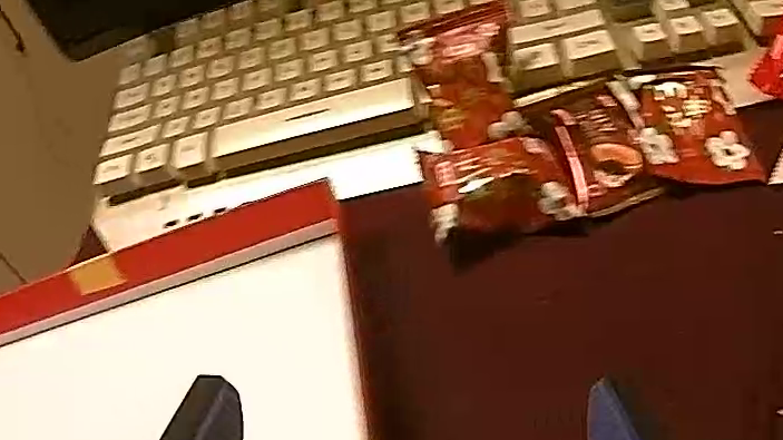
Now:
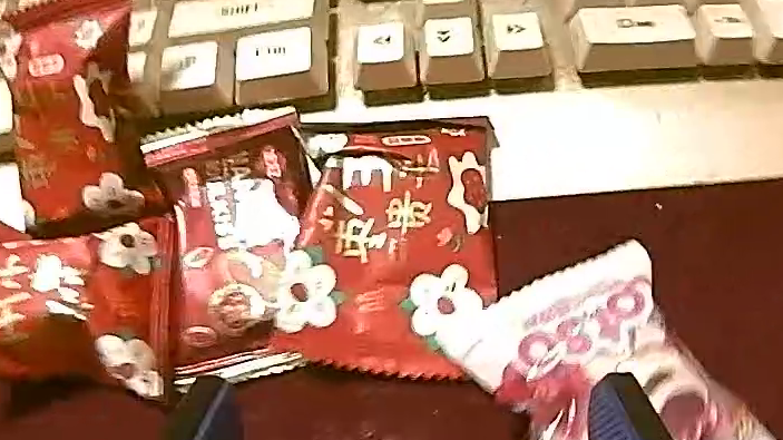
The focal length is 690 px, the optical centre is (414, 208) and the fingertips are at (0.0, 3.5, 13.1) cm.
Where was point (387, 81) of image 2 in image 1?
[656, 54]
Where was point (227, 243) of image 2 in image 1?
[597, 138]
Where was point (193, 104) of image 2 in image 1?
[542, 78]
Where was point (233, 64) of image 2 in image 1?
[565, 52]
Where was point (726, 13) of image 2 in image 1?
out of view
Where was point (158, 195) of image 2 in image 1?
[539, 125]
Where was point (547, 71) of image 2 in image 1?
[739, 40]
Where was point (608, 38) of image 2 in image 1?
[769, 14]
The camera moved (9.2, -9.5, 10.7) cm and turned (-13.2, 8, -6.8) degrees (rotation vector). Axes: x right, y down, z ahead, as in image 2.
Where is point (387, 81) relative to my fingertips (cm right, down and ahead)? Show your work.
Match in image 1: (656, 54)
Lens distortion: too large to triangulate
Estimated depth ≈ 18.7 cm
Right of the camera = (x - centre x) * depth / focal length = (387 - 414) * 18.7 / 690 = -0.7 cm
Down from the camera = (y - centre y) * depth / focal length = (81 - 208) * 18.7 / 690 = -3.4 cm
From the fingertips = (right, down, depth) - fingertips = (-0.7, -3.4, 18.7) - (0.0, 3.5, 13.1) = (-0.7, -6.9, 5.6) cm
Is that point where the fingertips would close? no
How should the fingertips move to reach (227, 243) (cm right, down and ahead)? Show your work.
Match in image 1: (597, 138)
Lens distortion: small
With the camera's turn undone = (597, 138) rotated by (13.2, -8, 6.8) degrees = (520, -7)
Shift in x = 520 - 227 = 293 px
Pixels from centre = 520 - 414 = 106 px
Depth = (focal length * move right - pixels from centre * move ahead) / shift = (690 * 9.2 - 106 * 10.7) / 293 = (6348 - 1134.2) / 293 = 5213.8 / 293 = 17.8 cm
Right of the camera = (x - centre x) * depth / focal length = (227 - 414) * 17.8 / 690 = -4.8 cm
Down from the camera = (y - centre y) * depth / focal length = (243 - 208) * 17.8 / 690 = 0.9 cm
From the fingertips = (right, down, depth) - fingertips = (-4.8, 0.9, 17.8) - (0.0, 3.5, 13.1) = (-4.8, -2.6, 4.7) cm
Is that point where the fingertips would close? no
